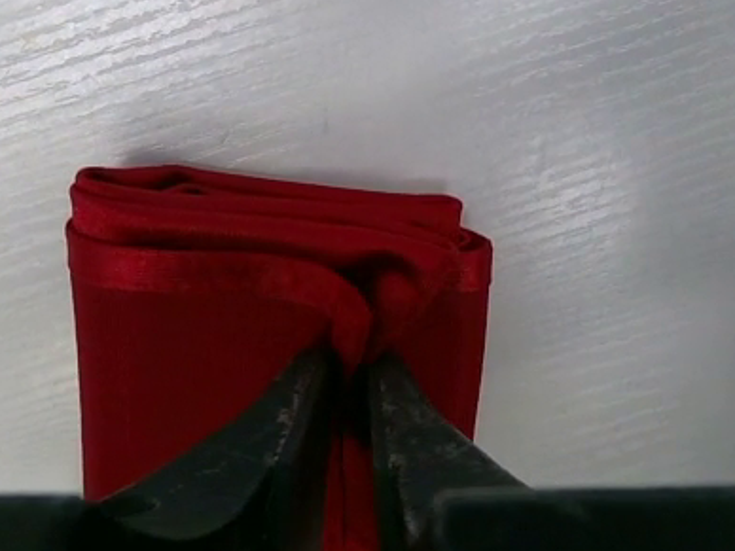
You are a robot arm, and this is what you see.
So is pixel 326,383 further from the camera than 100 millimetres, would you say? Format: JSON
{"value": true}
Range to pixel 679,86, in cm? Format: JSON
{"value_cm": 14.6}
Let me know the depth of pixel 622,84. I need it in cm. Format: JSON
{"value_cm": 14.6}
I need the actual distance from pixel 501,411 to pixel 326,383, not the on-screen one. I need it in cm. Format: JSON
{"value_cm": 5.2}
